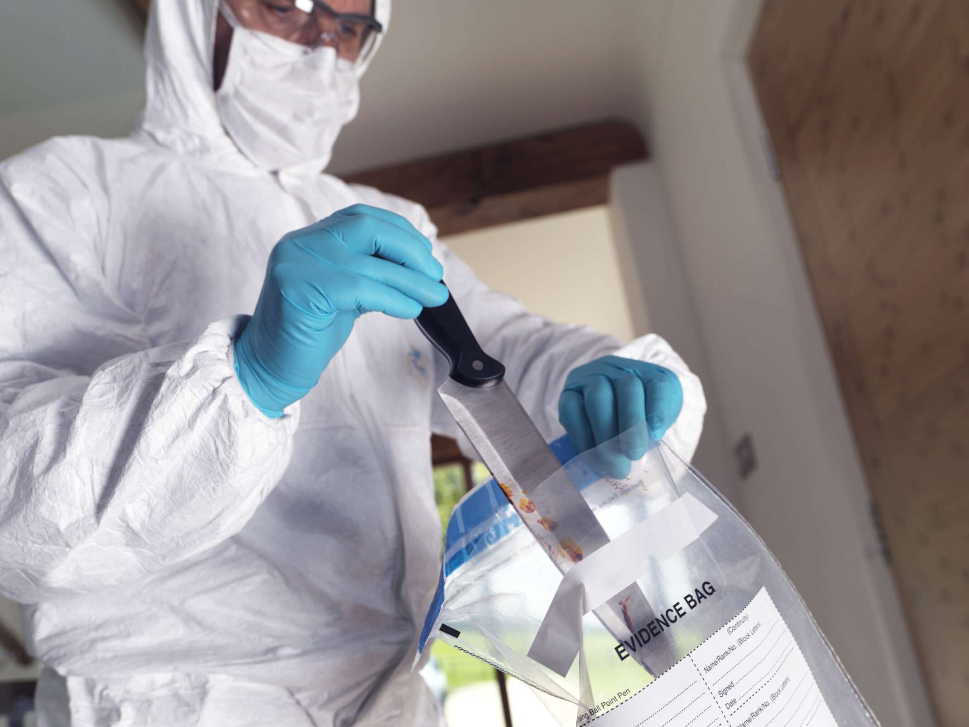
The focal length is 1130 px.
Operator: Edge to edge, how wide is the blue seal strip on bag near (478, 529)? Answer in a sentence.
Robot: It's about 0.034 m across.
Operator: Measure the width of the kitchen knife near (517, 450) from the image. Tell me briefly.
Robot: Just about 0.036 m.
